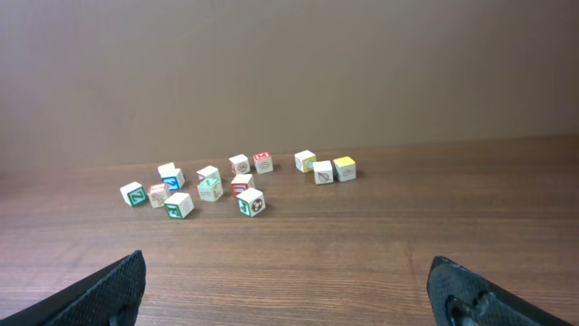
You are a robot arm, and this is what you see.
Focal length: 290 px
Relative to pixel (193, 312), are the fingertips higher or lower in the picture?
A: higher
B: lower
A
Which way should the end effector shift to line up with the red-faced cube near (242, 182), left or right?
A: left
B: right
A
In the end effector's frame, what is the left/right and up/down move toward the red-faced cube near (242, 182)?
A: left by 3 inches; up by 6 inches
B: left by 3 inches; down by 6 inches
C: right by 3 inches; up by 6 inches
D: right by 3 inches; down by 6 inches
B
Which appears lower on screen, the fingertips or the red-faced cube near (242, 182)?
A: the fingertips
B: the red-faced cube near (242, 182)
A
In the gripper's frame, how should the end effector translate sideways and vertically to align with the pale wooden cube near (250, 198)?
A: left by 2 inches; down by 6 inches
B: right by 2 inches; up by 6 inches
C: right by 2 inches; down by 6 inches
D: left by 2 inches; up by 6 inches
A
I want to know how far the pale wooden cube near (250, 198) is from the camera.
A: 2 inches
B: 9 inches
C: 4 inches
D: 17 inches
D
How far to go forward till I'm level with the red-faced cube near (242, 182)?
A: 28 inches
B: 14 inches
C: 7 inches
B
